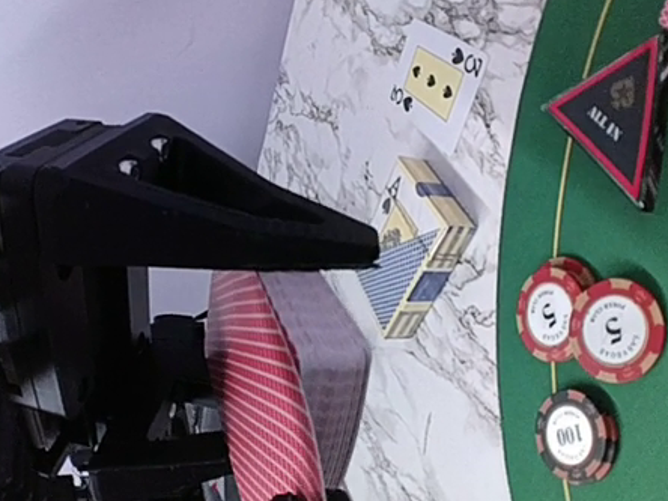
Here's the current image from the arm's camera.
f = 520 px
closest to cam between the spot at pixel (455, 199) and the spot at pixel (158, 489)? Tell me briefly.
The spot at pixel (158, 489) is nearer.
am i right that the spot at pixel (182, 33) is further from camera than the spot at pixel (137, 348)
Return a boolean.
True
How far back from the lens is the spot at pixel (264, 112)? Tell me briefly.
Roughly 63cm.
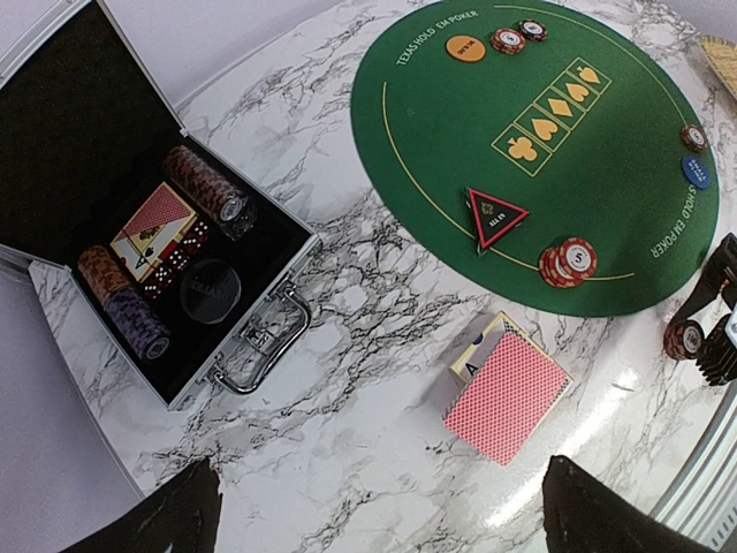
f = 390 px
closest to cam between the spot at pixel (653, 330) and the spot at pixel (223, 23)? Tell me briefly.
The spot at pixel (653, 330) is nearer.
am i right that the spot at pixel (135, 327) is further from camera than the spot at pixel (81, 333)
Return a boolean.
False
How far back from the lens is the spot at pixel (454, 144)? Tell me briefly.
Roughly 38cm.
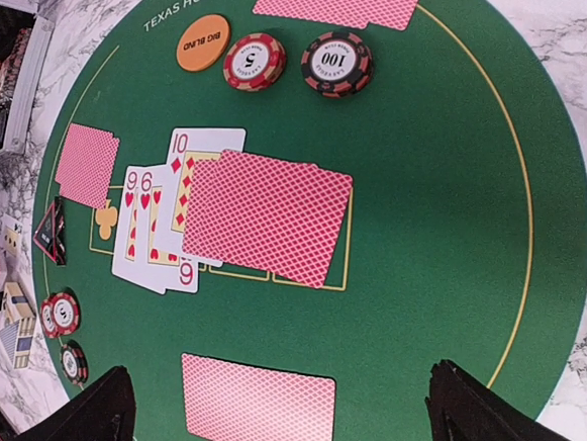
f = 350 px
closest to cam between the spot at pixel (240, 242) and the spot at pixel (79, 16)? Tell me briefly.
The spot at pixel (240, 242) is nearer.
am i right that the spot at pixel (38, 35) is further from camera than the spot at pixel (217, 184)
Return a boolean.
True
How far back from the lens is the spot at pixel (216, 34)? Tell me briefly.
Roughly 23cm.
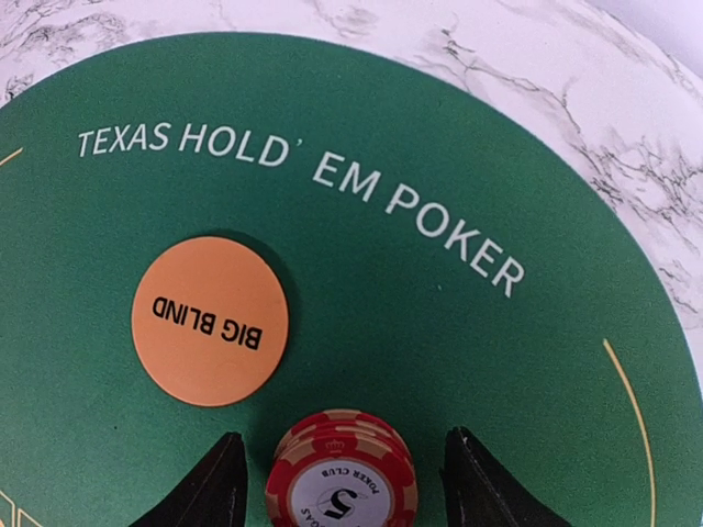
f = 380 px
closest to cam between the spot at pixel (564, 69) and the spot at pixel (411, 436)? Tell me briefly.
The spot at pixel (411, 436) is nearer.
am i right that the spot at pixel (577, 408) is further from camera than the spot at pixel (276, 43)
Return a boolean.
False
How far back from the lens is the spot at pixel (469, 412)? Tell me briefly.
Roughly 10cm.
